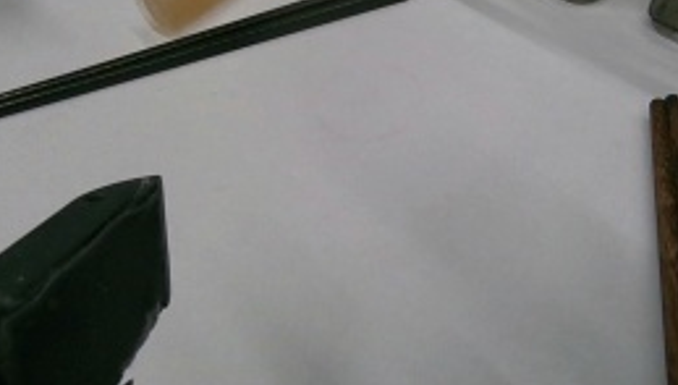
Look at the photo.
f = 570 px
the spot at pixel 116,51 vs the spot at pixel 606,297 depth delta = 10.0 centimeters
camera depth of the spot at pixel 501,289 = 15.1 centimeters
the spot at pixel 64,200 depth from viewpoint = 19.5 centimeters
